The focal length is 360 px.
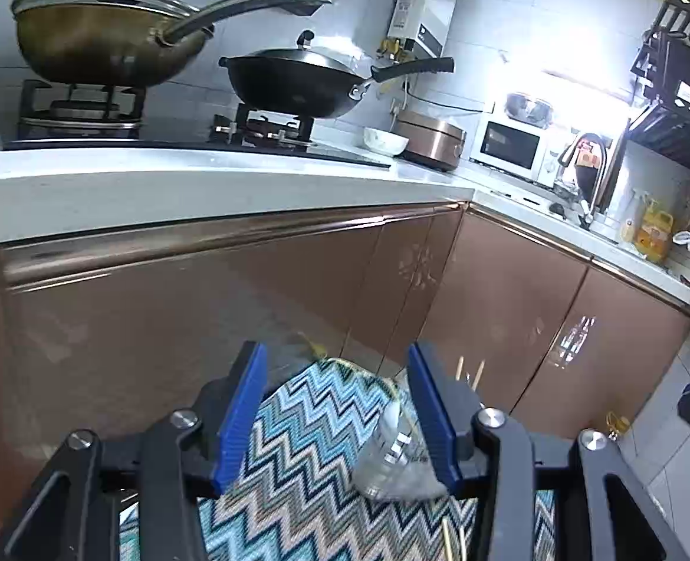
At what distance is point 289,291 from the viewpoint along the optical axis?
475 mm

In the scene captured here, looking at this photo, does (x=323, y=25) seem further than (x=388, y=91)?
No

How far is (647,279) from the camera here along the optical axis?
0.824 meters

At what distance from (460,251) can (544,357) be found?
46.7 cm

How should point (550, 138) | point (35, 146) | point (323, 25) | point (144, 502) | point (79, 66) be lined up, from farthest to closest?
1. point (550, 138)
2. point (323, 25)
3. point (79, 66)
4. point (35, 146)
5. point (144, 502)

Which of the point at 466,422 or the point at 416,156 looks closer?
the point at 466,422

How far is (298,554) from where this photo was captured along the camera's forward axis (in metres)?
0.309

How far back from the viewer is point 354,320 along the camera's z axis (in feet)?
2.344

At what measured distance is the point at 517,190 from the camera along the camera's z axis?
1.487 m

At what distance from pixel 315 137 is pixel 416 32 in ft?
2.043

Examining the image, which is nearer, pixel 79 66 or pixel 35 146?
pixel 35 146

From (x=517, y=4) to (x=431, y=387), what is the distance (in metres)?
1.971

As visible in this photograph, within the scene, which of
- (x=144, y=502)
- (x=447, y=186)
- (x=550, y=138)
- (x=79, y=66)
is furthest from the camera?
(x=550, y=138)

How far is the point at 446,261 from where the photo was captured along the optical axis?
1.183m

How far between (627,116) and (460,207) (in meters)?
1.032

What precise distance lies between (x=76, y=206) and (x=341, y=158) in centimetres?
50.8

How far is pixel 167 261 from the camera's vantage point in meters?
0.289

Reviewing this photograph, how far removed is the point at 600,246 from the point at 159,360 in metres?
1.139

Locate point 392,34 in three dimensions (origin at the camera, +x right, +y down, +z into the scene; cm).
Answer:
(20.1, -99.7, 122.3)

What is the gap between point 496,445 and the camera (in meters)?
0.071

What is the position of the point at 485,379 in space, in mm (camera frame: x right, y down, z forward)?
(501, 359, 1201)

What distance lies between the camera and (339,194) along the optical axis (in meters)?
0.460

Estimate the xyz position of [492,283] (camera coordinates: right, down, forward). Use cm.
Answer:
(48.4, 1.5, 112.5)
